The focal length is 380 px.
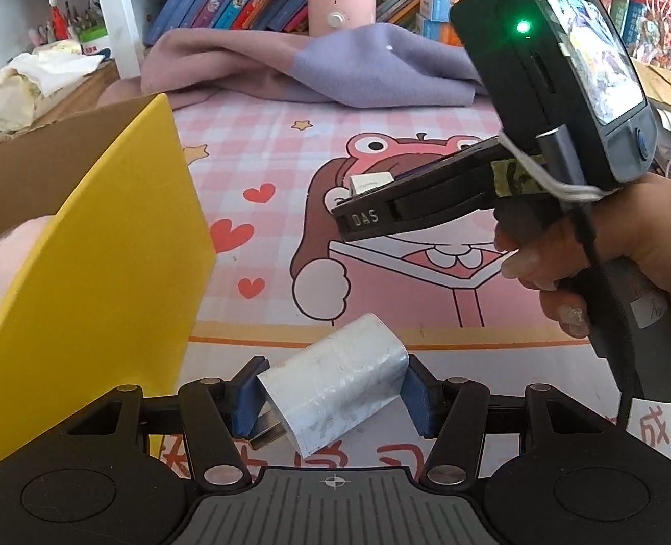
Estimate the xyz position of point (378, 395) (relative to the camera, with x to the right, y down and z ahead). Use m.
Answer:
(0.015, 0.043, 0.129)

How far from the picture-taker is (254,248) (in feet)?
0.826

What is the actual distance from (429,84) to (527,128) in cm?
30.9

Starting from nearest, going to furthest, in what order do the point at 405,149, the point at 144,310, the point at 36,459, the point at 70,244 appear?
the point at 36,459 → the point at 70,244 → the point at 144,310 → the point at 405,149

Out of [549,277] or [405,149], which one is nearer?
[549,277]

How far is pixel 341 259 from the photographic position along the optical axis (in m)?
0.243

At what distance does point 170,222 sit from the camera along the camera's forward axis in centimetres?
17.7

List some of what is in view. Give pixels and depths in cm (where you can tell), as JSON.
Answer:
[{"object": "silvery-white charger block", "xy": [336, 392], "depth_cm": 11.8}, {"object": "cardboard box", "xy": [80, 277], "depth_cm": 11.1}, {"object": "adapter", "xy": [371, 183]}]

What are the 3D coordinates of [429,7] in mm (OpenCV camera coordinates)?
(115, -325, 374)

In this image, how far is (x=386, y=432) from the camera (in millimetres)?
172

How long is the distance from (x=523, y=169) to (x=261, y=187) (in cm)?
22.2

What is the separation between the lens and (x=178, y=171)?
0.593ft

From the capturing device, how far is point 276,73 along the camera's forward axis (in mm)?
371

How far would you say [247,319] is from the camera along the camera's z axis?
216mm

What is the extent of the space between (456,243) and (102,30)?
627 millimetres

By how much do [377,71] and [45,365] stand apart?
36.6 cm

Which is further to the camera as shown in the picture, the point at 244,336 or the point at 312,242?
the point at 312,242

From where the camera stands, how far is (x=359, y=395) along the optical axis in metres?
0.122
